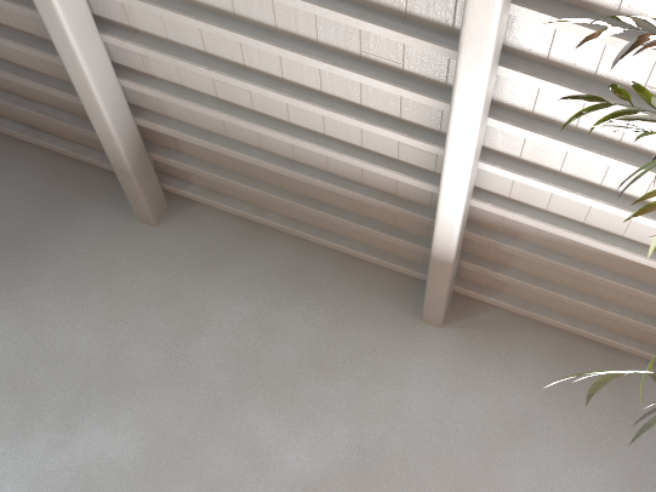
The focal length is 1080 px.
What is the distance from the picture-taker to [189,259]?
7.15 m

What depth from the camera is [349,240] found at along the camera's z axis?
687 cm

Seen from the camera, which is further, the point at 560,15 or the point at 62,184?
the point at 62,184

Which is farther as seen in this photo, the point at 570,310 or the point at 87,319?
the point at 87,319

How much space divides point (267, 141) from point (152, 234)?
1.53 meters

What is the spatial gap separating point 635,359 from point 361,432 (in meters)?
1.82

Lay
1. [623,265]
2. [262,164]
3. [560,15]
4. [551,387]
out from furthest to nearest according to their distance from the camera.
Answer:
[551,387], [262,164], [623,265], [560,15]

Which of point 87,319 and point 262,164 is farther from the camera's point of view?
point 87,319

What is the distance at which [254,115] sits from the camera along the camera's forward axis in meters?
5.78

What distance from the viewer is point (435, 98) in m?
4.81

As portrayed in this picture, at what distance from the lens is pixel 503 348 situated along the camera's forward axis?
683 centimetres

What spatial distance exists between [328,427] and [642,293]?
2124 mm

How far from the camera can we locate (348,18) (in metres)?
4.50

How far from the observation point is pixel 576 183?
508cm

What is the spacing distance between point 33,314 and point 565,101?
3968 millimetres

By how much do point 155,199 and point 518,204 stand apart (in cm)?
259

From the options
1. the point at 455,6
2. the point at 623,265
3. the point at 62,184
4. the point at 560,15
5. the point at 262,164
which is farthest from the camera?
the point at 62,184

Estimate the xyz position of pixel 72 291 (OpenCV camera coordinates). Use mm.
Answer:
(-1632, 291, 7098)

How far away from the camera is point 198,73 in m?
5.63

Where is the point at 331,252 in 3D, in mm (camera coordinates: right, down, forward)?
(27, 44, 7137)

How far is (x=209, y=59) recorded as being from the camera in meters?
5.42

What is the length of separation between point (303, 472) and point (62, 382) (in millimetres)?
1608

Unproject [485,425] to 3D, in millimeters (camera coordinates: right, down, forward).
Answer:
(981, 1122, 6644)
